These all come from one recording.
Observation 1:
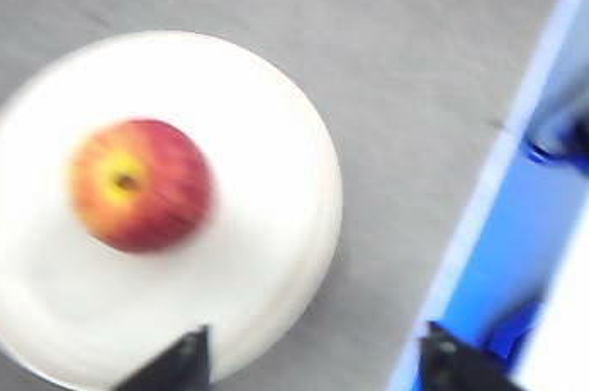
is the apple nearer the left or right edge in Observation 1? Left.
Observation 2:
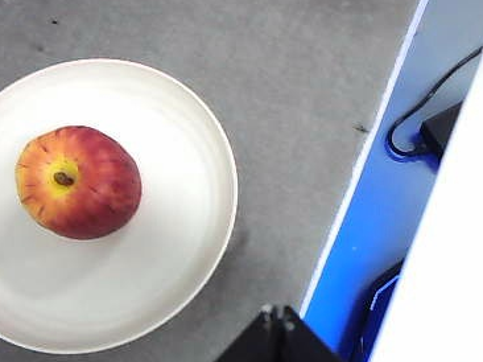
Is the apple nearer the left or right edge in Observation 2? Left.
